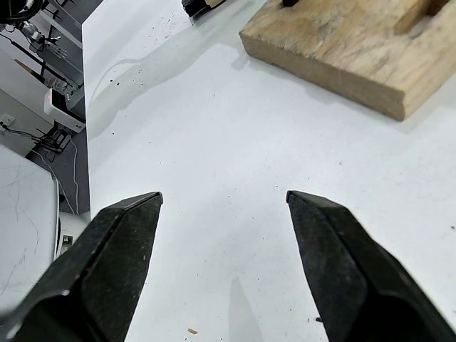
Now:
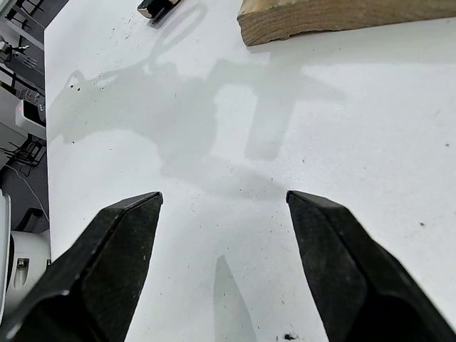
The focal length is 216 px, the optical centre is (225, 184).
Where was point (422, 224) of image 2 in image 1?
[453, 227]
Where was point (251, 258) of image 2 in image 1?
[284, 249]
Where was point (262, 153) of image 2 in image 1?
[299, 154]
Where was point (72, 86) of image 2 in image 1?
[111, 80]
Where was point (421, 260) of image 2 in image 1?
[449, 260]
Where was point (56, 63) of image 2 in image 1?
[95, 57]
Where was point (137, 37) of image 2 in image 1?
[176, 37]
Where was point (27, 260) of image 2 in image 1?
[71, 237]
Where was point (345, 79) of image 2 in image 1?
hidden
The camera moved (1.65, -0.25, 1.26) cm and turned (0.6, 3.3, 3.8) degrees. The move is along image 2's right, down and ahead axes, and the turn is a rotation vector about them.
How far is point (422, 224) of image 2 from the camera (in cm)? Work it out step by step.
Same point in image 1: (453, 227)
Lens distortion: small
Without the rotation = (453, 227) rotated by (-0.6, -3.3, -3.8) degrees = (431, 213)
Parallax in y = 213 - 224 = -11 px
Pixels from centre = 213 - 184 = 29 px
Depth = (focal length * move down - pixels from centre * move ahead) / parallax = (216 * (-0.25) - 29 * 1.26) / (-11) = (-54 - 36.54) / (-11) = -90.54 / (-11) = 8.2 cm
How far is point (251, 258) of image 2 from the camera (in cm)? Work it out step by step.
Same point in image 1: (284, 249)
Lens distortion: small
Without the rotation = (284, 249) rotated by (-0.6, -3.3, -3.8) degrees = (275, 247)
Parallax in x = 275 - 251 = 24 px
Pixels from centre = 275 - 225 = 50 px
Depth = (focal length * move right - pixels from centre * move ahead) / parallax = (216 * 1.65 - 50 * 1.26) / 24 = (356.4 - 63) / 24 = 293.4 / 24 = 12.2 cm
